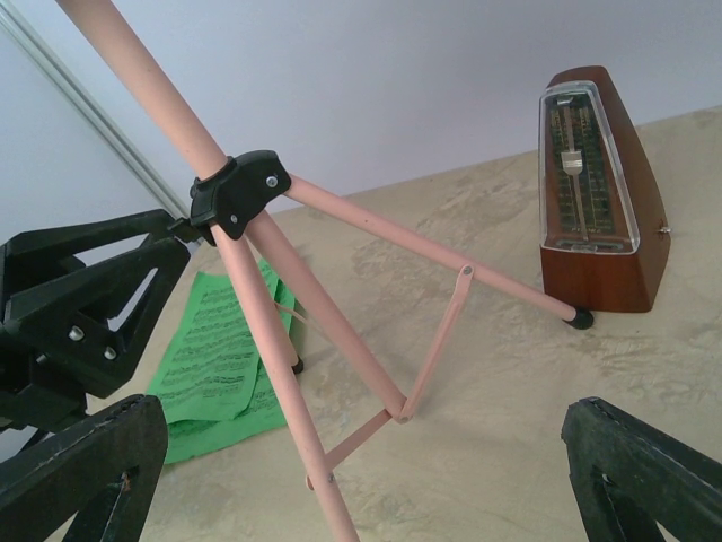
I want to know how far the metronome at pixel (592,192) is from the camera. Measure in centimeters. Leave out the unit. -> 34.5
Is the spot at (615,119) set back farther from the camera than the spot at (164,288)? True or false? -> true
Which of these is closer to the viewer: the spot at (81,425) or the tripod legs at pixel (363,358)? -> spot at (81,425)
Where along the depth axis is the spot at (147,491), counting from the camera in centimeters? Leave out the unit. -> 8.9
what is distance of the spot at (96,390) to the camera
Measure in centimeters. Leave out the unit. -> 21.9
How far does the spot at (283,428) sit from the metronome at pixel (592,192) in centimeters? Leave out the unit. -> 37.7
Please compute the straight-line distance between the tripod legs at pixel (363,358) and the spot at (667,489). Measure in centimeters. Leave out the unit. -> 25.8
